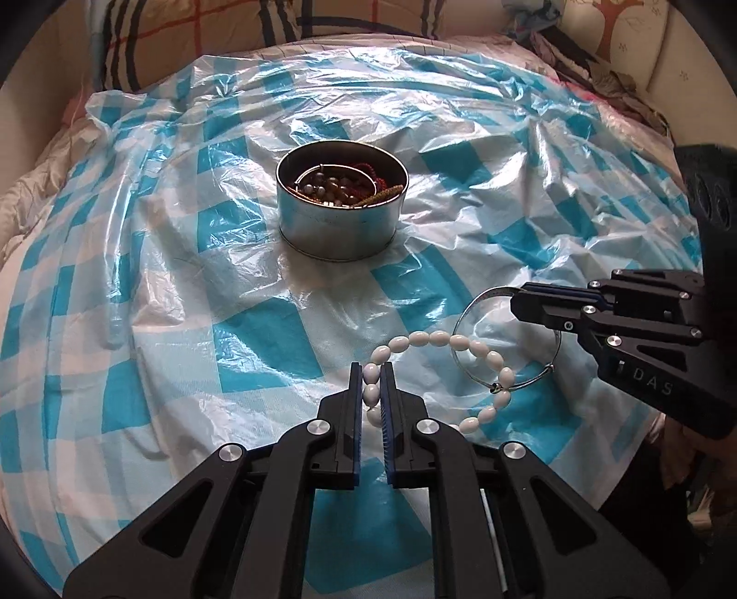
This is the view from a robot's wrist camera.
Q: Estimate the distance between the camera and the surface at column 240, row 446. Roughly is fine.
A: 68 mm
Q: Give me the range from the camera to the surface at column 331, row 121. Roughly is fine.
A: 281 mm
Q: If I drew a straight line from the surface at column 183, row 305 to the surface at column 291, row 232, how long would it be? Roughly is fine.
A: 91 mm
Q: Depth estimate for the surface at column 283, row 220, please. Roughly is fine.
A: 192 mm
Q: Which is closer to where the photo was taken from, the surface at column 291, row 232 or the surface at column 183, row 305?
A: the surface at column 183, row 305
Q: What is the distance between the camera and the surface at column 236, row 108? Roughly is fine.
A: 318 mm
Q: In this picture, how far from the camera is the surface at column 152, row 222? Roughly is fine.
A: 192 mm
